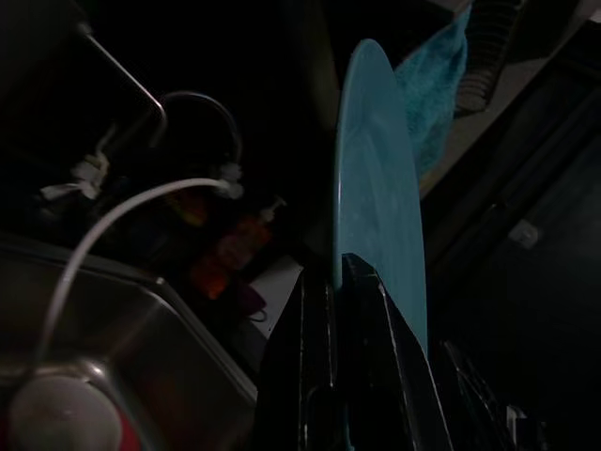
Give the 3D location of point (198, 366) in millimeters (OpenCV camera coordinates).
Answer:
(-177, 249, 657)

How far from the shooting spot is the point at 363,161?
0.172 m

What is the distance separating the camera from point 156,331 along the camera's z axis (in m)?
0.679

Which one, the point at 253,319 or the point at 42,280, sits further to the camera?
the point at 253,319

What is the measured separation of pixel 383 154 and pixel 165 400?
623mm

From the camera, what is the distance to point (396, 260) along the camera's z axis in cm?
21.6

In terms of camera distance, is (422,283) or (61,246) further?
(61,246)

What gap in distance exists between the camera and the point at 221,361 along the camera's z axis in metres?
0.668

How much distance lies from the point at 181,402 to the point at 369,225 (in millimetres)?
598

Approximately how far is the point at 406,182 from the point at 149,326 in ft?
1.961

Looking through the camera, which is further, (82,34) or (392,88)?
(82,34)

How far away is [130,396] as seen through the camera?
64.9 centimetres

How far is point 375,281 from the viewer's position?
8.6cm

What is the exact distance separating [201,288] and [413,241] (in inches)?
24.90

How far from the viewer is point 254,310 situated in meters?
0.867

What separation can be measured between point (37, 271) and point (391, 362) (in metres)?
0.555

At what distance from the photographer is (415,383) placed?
0.065 metres

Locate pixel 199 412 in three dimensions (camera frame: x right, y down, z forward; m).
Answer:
(-0.168, 0.315, 0.630)

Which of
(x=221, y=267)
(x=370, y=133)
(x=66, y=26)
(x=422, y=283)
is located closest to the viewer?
(x=370, y=133)

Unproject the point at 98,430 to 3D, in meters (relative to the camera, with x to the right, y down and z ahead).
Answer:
(-0.298, 0.306, 0.557)

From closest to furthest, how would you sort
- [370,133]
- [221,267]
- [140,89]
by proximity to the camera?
[370,133]
[140,89]
[221,267]

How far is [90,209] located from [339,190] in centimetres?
61.0

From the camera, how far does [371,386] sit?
0.065 meters
